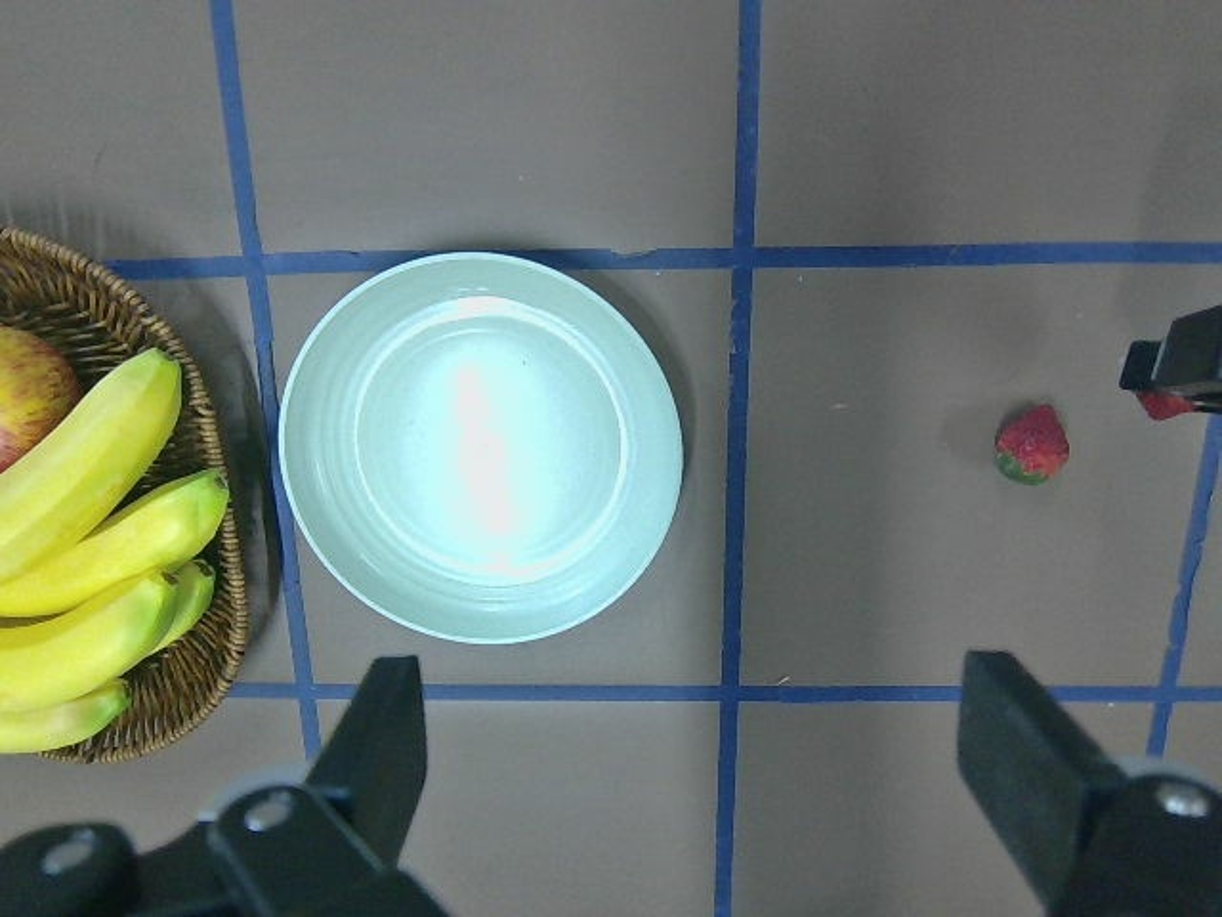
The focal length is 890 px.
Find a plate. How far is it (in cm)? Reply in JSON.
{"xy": [482, 440], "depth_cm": 45.0}
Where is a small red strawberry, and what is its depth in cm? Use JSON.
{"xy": [1033, 447], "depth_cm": 42.3}
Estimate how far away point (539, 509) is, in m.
0.458
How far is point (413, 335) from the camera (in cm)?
43.2
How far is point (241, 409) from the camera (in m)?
0.457
